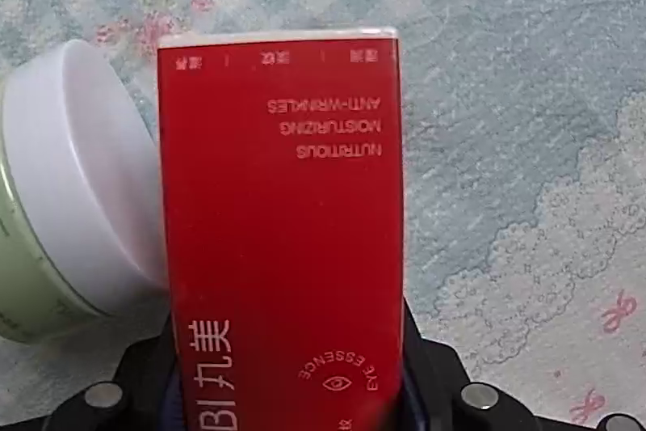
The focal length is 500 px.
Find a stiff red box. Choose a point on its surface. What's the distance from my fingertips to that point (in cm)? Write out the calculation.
Where the fingertips would meet: pixel (291, 313), depth ≈ 12.9 cm
Stiff red box: pixel (278, 128), depth ≈ 8.1 cm
Ahead = object depth - fingertip depth = 8.1 - 12.9 = -4.8 cm
Right of the fingertips ≈ -0.2 cm
Down from the fingertips ≈ -4.4 cm
Total distance = sqrt(ahead^2 + right^2 + down^2) = sqrt((-4.8)^2 + (-0.2)^2 + (-4.4)^2) = 6.5 cm
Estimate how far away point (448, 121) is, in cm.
13.4
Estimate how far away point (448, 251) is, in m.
0.14
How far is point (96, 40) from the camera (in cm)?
13.7
